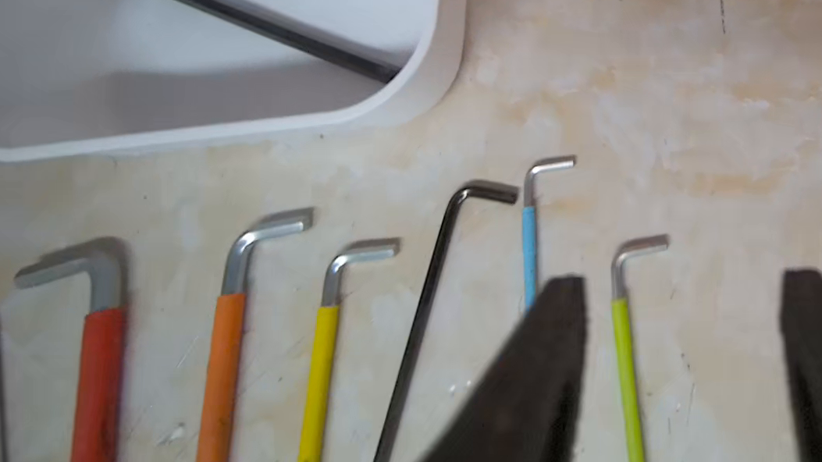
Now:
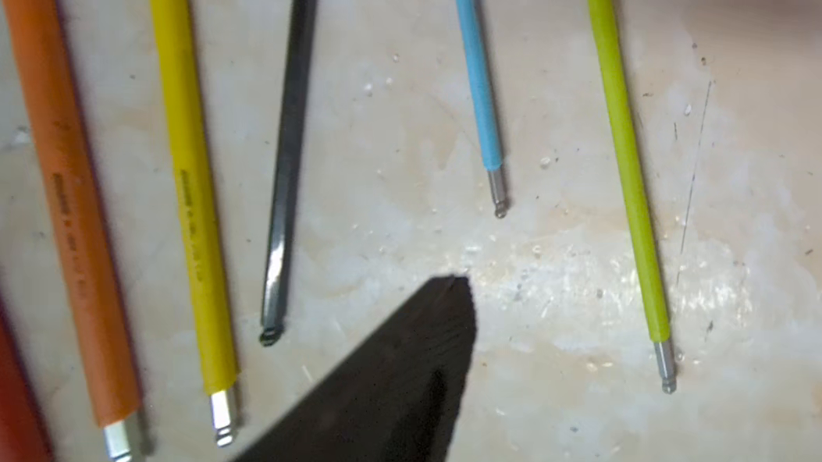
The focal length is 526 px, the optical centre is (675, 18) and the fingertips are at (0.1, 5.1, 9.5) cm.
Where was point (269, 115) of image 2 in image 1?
[377, 412]
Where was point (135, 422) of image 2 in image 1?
out of view
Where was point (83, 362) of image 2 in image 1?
out of view
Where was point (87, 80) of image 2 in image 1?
[245, 382]
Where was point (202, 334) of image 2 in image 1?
out of view
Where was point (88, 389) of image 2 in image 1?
out of view
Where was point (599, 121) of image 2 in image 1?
[616, 414]
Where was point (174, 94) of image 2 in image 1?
[314, 392]
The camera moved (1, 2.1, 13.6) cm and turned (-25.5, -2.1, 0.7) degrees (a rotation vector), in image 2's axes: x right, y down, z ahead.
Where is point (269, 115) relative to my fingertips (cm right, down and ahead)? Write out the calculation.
In image 1: (377, 412)
Lens distortion: small
With the camera's turn undone = (377, 412) rotated by (25.5, 2.1, -0.7) degrees = (456, 123)
Shift in x = 456 - 269 = 187 px
Pixels from centre = 456 - 675 = -219 px
Depth = (focal length · move right - pixels from centre · move ahead) / shift = (526 · 1 - (-219) · 13.6) / 187 = (526 - (-2978.4)) / 187 = 3504.4 / 187 = 18.7 cm
Right of the camera ≈ -14.5 cm
Down from the camera ≈ 3.3 cm
Offset = (right, down, depth) - fingertips = (-14.5, 3.3, 18.7) - (0.1, 5.1, 9.5) = (-14.6, -1.8, 9.2) cm
Between the fingers? no
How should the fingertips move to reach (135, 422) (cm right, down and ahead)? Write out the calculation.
In image 1: out of view, so can't triangulate
Estimated depth ≈ 19.9 cm
Right of the camera ≈ -20.5 cm
Down from the camera ≈ 14.3 cm
Offset = (right, down, depth) - fingertips = (-20.5, 14.3, 19.9) - (0.1, 5.1, 9.5) = (-20.6, 9.2, 10.4) cm
Between the fingers? no
